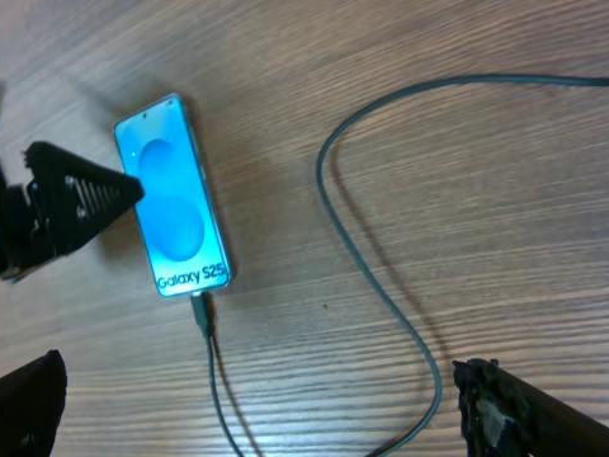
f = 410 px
How far should the end effector advance along its axis to be level with the phone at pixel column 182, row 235? I need it in cm. -> 20.9 centimeters
Is the phone to your left, gripper-wise? -> yes
